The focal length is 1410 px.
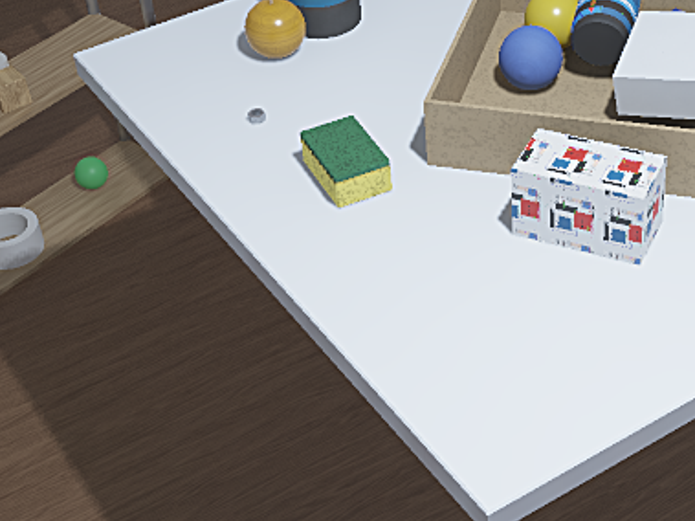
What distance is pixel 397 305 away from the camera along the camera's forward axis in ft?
4.07

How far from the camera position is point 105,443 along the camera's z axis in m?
2.14

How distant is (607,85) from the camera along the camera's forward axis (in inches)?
57.65

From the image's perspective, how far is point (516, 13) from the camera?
1588mm

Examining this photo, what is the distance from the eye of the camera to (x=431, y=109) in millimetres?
1345

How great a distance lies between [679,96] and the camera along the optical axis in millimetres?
1346

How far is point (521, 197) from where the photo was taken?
4.145ft

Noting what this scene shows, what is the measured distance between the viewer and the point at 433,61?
1.53m

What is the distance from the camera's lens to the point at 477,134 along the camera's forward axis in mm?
1347

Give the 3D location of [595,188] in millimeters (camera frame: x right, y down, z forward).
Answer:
(216, -64, 1217)
